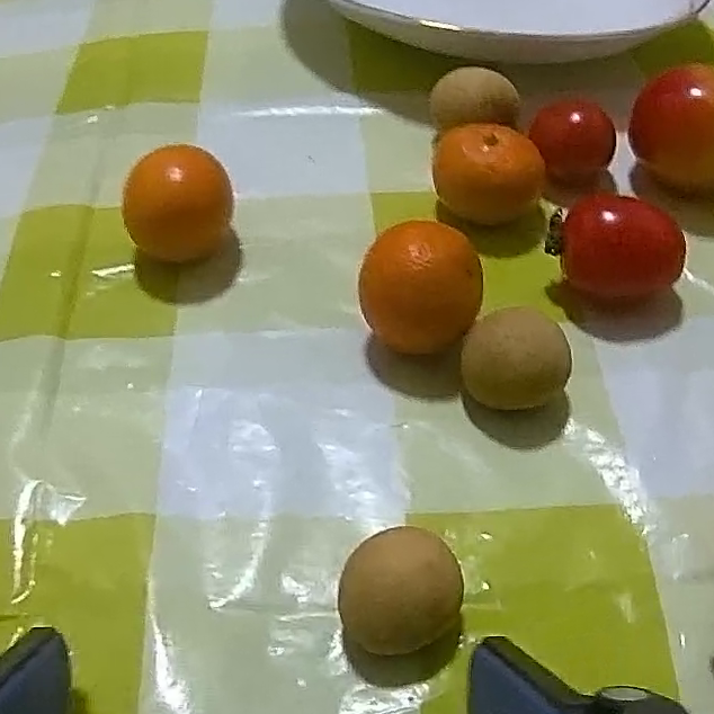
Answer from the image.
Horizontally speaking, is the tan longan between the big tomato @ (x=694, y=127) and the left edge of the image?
yes
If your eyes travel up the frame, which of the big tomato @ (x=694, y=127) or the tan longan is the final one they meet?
the big tomato
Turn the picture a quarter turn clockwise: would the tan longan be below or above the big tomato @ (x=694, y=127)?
above
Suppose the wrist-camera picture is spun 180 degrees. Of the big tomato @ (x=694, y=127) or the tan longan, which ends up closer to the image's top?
the tan longan
